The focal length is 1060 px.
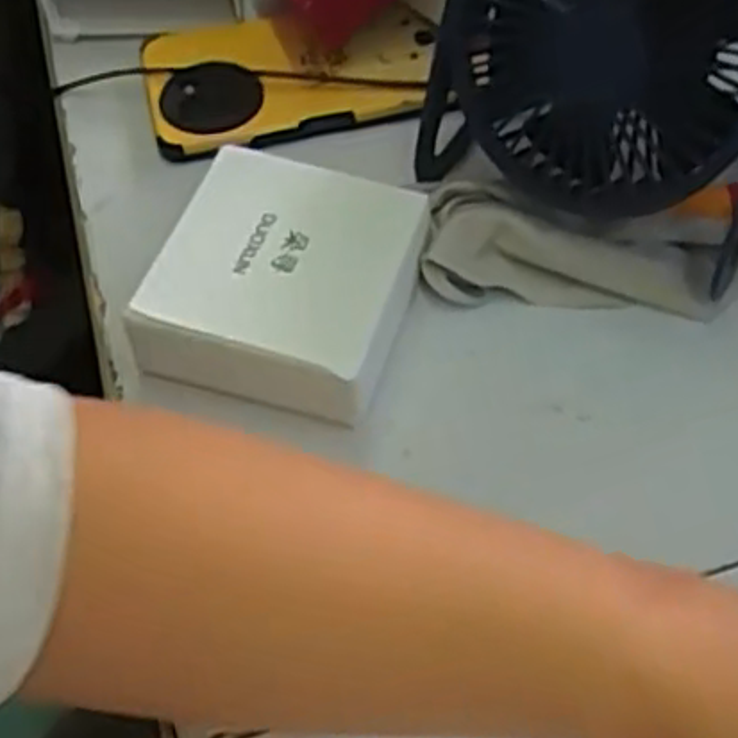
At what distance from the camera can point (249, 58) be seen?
0.507 metres

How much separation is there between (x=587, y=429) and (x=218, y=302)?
0.149m

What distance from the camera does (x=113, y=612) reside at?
294mm

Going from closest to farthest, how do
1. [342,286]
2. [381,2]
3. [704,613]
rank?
[704,613] < [342,286] < [381,2]

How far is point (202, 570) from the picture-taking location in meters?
0.280

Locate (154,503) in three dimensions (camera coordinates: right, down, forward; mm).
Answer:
(-55, 34, 283)

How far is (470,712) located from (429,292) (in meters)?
0.198

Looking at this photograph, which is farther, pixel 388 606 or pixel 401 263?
pixel 401 263

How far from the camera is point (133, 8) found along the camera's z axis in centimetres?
53.1

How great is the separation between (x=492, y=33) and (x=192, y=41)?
0.567 feet

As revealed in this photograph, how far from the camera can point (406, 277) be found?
41.9cm

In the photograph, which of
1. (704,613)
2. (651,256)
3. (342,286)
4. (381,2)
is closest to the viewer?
(704,613)

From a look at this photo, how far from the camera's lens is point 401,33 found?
1.731 ft

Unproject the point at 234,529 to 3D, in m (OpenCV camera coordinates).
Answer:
(-0.034, 0.041, 0.279)

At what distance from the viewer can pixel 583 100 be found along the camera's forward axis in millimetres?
421

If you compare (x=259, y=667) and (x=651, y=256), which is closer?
(x=259, y=667)

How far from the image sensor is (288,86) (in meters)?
0.504

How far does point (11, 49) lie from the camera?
57.48 inches

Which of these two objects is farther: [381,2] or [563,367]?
[381,2]

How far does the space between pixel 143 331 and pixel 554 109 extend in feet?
0.610

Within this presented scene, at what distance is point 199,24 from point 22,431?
314 mm

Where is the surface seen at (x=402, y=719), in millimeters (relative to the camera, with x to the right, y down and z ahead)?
(10, 94, 296)

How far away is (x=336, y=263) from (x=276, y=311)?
0.100ft
